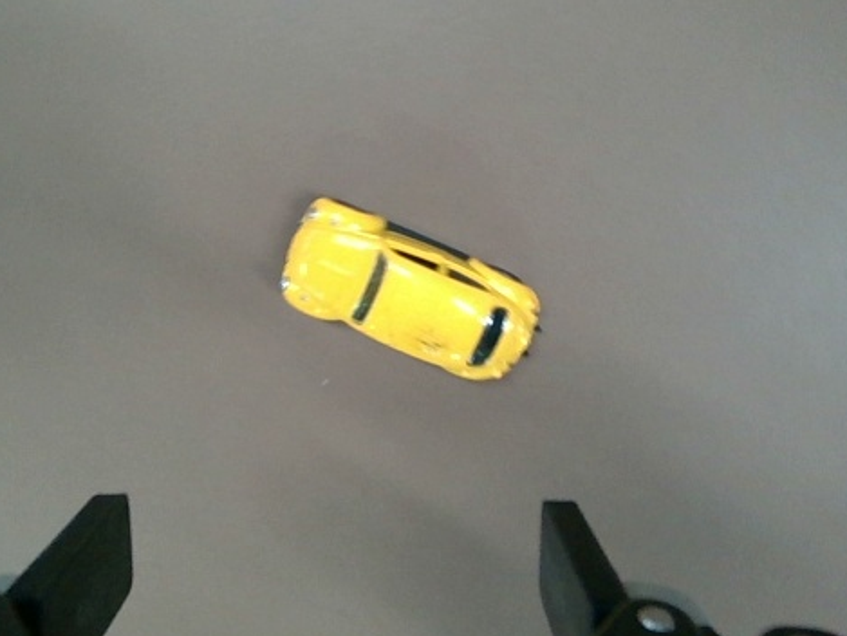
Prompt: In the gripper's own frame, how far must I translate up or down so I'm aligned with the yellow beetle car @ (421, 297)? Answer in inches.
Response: up: 1.3

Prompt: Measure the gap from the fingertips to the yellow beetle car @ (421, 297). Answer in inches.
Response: 4.4

